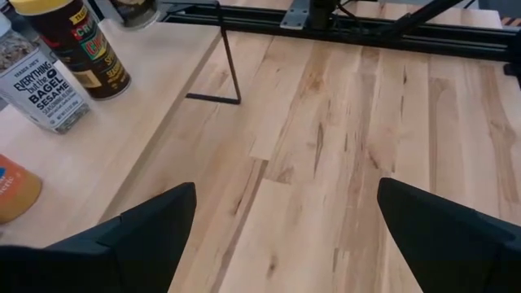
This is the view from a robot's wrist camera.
<question>Find the left/right offset of the white-lidded jar at (x=45, y=85) relative to the tips of the gripper. Reply in plain English.</question>
<answer>It comes to 20.5 centimetres to the left.</answer>
<question>If we only count the gripper's forward direction, how far is the white-lidded jar at (x=45, y=85) from the fingertips? Reply in plain English.</question>
<answer>That'd be 14.1 centimetres.</answer>
